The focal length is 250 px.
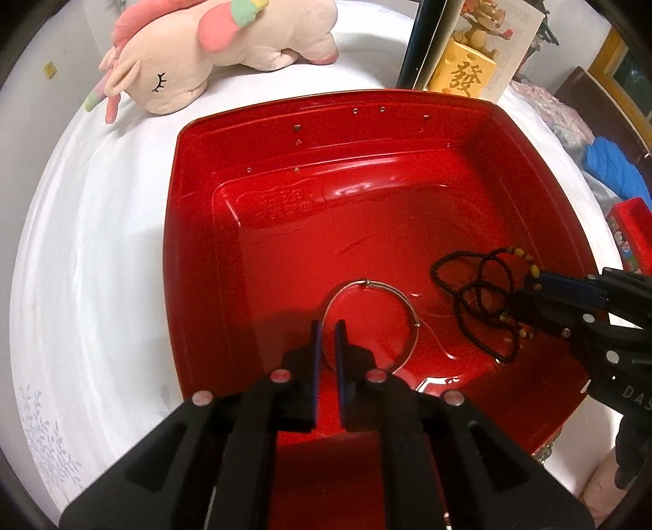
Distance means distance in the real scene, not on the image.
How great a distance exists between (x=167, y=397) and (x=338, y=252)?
0.15 m

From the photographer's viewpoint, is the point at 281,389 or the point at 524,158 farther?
the point at 524,158

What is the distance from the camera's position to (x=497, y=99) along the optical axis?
0.26m

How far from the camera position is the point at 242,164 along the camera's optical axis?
16.5cm

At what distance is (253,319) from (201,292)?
40 mm

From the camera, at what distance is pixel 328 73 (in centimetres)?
24.9

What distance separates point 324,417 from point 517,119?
1.564 feet

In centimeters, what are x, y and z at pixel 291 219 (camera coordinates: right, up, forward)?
(-2.5, 3.4, 17.2)

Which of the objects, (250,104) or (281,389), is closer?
(281,389)

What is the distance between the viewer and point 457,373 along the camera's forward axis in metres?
0.14

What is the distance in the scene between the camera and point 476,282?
0.16 metres

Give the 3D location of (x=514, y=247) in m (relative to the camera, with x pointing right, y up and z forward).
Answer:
(0.165, 0.019, 0.173)

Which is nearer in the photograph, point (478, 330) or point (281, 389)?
point (281, 389)

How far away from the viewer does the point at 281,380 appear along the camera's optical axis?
0.08 m

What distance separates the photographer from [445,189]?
0.19 m

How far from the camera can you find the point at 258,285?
155 millimetres

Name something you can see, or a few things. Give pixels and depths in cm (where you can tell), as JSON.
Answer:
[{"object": "mouse", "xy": [479, 32]}, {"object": "thin silver bangle", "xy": [409, 309]}, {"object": "glossy red tray", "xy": [195, 228], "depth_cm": 12.7}, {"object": "pink unicorn plush", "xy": [203, 53]}, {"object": "red box", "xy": [629, 232]}]

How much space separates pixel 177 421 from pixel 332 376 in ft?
0.33
